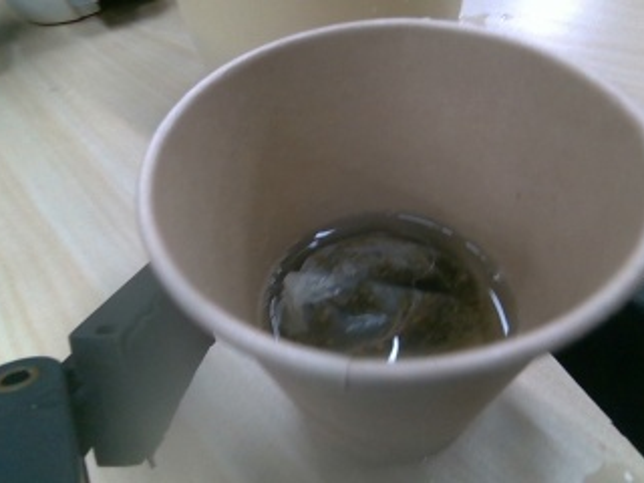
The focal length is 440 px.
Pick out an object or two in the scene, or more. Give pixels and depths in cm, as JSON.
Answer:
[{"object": "wet tea bag", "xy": [373, 292], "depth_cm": 9.2}, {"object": "brown paper cup", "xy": [393, 182], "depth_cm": 11.3}]

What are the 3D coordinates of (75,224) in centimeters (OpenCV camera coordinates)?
(-10.3, -0.7, 18.5)

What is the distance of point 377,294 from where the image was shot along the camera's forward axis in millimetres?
92

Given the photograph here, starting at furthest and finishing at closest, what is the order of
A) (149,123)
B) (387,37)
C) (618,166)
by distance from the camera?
(149,123) > (387,37) > (618,166)

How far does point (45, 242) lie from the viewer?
0.180 metres

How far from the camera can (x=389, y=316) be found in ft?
0.285

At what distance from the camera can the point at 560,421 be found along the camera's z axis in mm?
112

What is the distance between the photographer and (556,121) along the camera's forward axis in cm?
7.5

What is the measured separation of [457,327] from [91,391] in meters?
0.071

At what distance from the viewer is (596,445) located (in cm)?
10.7

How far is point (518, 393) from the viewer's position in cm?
11.8

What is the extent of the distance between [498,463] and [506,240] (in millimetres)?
57

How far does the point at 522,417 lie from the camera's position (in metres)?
0.114

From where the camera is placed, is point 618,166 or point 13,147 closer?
point 618,166

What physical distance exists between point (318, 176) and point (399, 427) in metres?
0.062

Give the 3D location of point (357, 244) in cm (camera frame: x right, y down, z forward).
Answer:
(0.8, 0.1, 10.2)

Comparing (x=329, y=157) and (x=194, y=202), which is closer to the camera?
(x=194, y=202)

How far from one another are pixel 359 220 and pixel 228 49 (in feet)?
0.384
